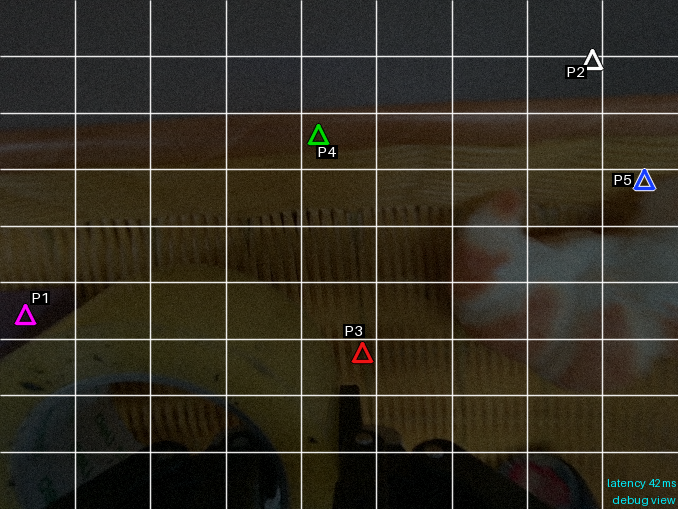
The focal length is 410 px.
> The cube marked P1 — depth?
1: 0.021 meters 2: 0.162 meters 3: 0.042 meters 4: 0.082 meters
2
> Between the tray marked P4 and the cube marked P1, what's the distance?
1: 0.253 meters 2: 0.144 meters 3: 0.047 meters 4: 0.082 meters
2
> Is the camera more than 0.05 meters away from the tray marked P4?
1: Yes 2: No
1
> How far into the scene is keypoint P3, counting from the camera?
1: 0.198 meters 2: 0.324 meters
1
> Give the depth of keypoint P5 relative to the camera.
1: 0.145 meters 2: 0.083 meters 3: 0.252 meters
1
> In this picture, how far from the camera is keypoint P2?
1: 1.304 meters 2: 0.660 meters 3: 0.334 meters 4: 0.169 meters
4
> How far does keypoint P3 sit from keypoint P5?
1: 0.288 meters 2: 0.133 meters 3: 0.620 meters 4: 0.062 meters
2
